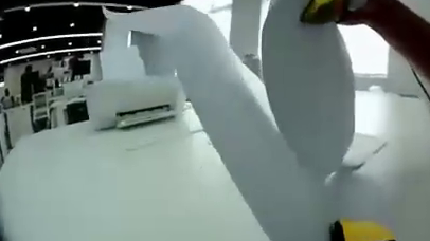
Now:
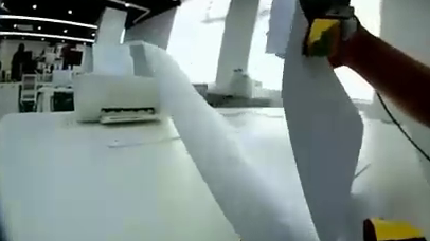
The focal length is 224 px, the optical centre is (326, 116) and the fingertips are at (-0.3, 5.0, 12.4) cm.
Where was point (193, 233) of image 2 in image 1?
[220, 228]
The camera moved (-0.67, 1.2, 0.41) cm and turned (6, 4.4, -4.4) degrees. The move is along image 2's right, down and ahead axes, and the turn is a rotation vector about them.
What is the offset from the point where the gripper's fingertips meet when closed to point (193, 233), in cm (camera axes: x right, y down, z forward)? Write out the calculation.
Same point in image 1: (220, 228)
Lens distortion: too large to triangulate
Depth ≈ 16.0 cm
Right of the camera ≈ -12.5 cm
Down from the camera ≈ 10.9 cm
From the fingertips = (right, down, depth) - fingertips = (-12.5, 10.9, 16.0) - (-0.3, 5.0, 12.4) = (-12.2, 5.9, 3.6) cm
Is that point where the fingertips would close? no
